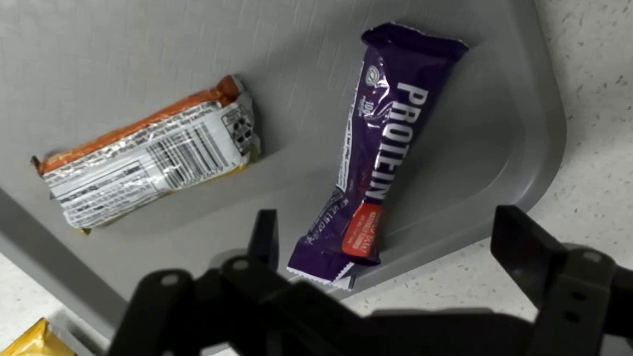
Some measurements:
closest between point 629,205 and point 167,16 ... point 167,16
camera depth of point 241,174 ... 226 mm
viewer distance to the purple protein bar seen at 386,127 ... 188 mm
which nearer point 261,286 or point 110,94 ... point 261,286
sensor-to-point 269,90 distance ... 204 mm
